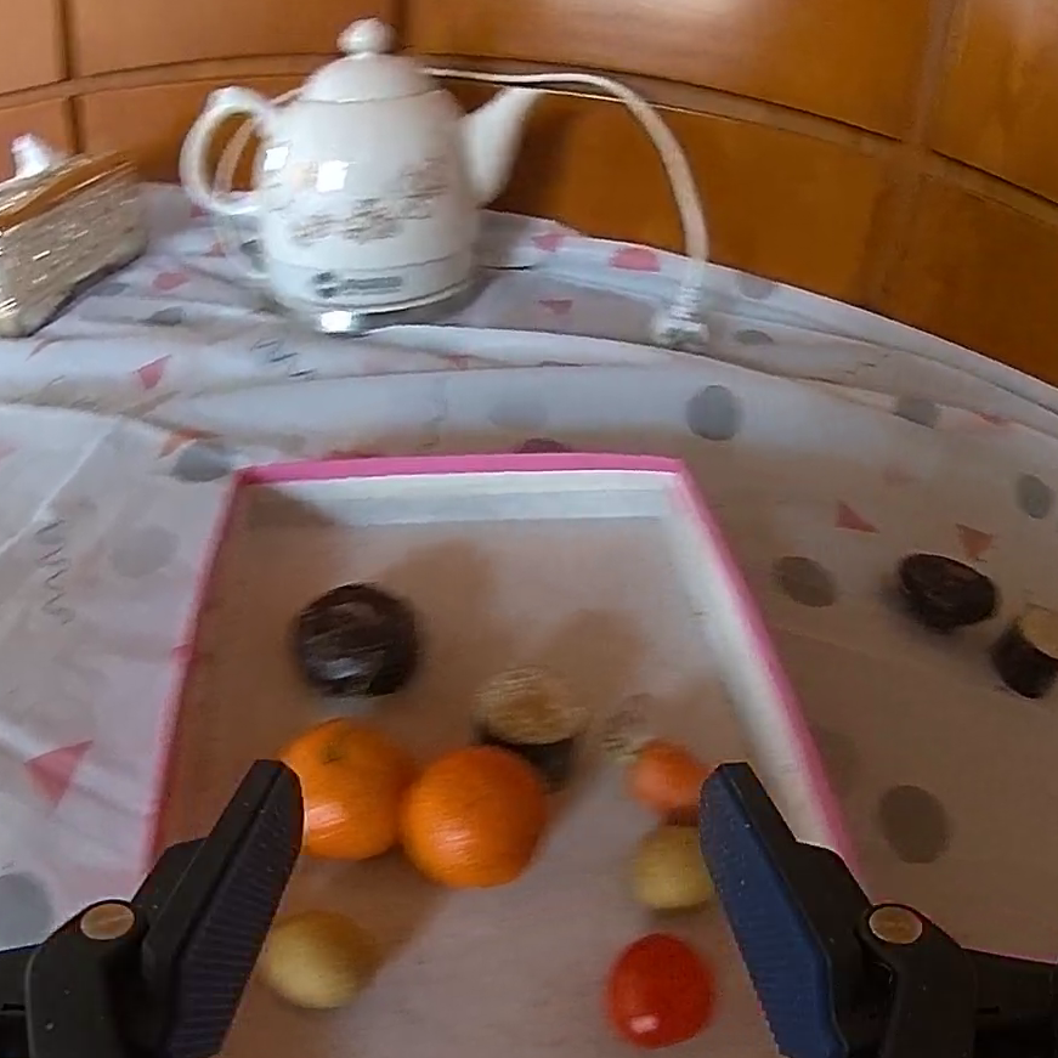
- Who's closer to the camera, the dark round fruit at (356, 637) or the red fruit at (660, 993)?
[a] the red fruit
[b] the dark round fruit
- [a] the red fruit
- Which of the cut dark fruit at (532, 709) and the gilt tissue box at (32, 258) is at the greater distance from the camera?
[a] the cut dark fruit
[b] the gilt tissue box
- [b] the gilt tissue box
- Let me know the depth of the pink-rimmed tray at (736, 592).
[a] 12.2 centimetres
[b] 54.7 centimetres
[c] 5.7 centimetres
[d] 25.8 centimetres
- [d] 25.8 centimetres
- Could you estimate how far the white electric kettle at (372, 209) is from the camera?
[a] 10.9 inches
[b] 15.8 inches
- [b] 15.8 inches
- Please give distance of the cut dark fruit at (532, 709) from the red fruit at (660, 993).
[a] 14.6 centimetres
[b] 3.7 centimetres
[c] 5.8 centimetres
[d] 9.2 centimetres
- [d] 9.2 centimetres
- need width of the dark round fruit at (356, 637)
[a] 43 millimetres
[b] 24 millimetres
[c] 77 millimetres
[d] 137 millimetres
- [a] 43 millimetres
